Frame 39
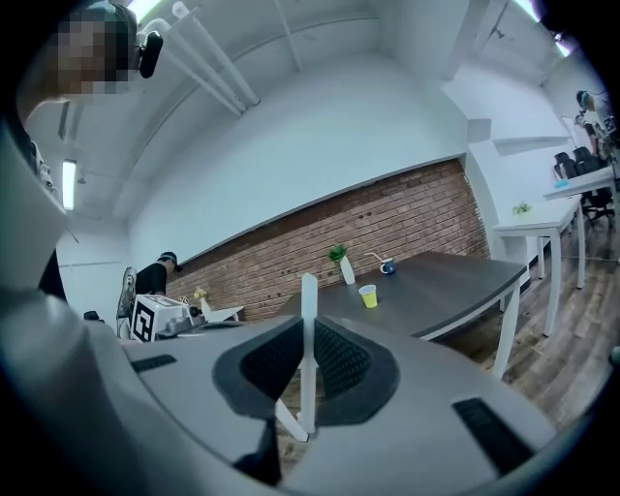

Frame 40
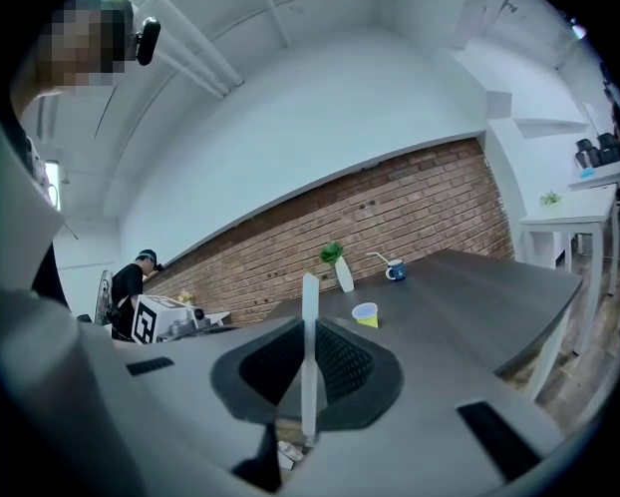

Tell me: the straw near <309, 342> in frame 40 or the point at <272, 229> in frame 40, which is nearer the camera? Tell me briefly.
It's the straw near <309, 342> in frame 40.

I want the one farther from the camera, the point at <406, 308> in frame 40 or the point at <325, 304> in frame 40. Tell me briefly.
The point at <325, 304> in frame 40 is more distant.

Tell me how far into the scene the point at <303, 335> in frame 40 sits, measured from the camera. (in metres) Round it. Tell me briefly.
Its depth is about 0.1m.

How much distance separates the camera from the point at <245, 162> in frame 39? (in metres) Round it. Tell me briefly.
I'd say 1.2m.

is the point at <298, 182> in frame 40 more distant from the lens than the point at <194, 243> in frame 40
no

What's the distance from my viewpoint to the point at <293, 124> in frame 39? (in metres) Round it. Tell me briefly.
It's about 1.1m away.

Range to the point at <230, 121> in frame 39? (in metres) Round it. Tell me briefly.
The camera is 1.3m from the point at <230, 121> in frame 39.

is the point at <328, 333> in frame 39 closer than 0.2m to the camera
yes

